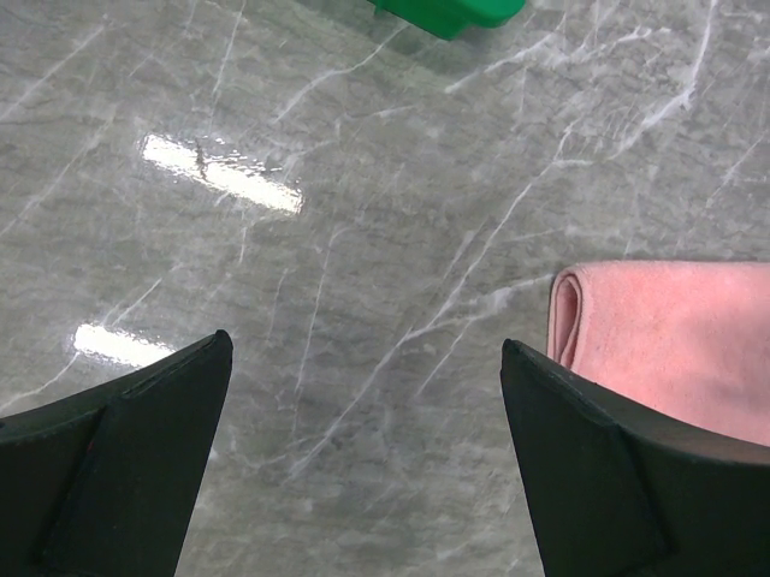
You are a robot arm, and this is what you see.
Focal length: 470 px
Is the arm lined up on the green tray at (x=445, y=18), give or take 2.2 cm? No
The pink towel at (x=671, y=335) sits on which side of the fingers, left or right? right
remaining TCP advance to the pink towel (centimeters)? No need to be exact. 10
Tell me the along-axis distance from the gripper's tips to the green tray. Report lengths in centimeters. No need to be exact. 19
